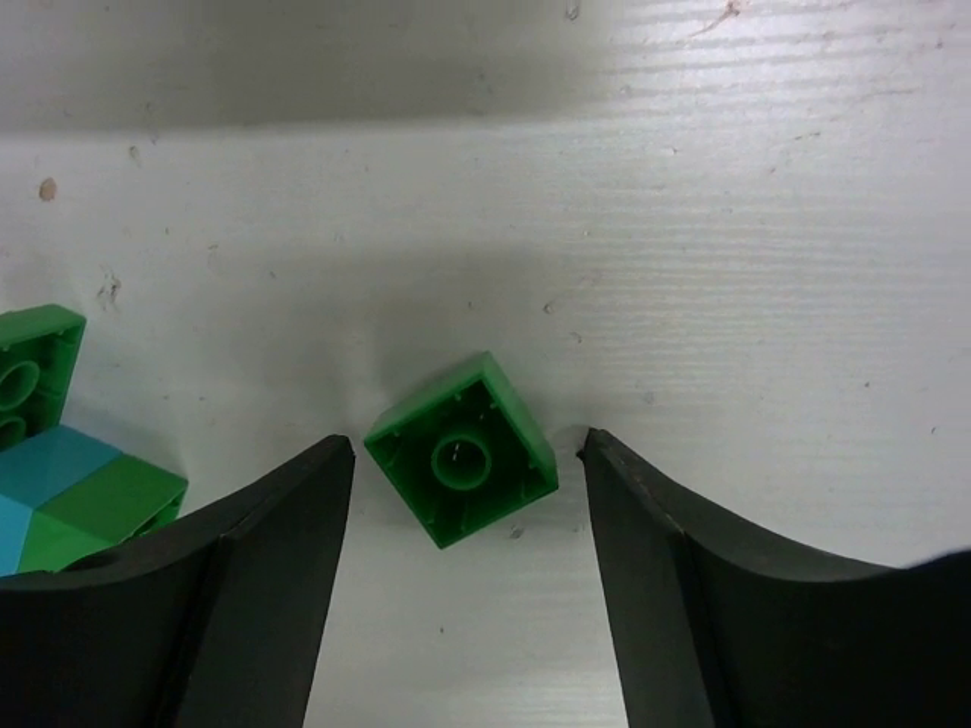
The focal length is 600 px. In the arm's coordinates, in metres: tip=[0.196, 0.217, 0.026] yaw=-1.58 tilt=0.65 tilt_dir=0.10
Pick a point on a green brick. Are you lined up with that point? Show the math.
Green brick: pixel (463, 451)
Going straight down, the gripper lands at: (467, 445)
Error right in the picture ≈ -0.001 m
Error up in the picture ≈ 0.000 m
Picture right, in the arm's axes = (cos(yaw), sin(yaw)) = (cos(-1.58), sin(-1.58)) = (-0.009, -1.000)
Picture up, in the arm's axes = (-sin(yaw), cos(yaw)) = (1.000, -0.009)
Move = error right * picture right + error up * picture up = -0.001 * (-0.009, -1.000) + 0.000 * (1.000, -0.009) = (0.000, 0.001) m
Target = tip + move = (0.196, 0.217) + (0.000, 0.001) = (0.196, 0.218) m
Distance to move = sqrt(0.000^2 + 0.001^2) = 0.001 m
Lined up (within 0.02 m)? 0.001 < 0.02, so yes
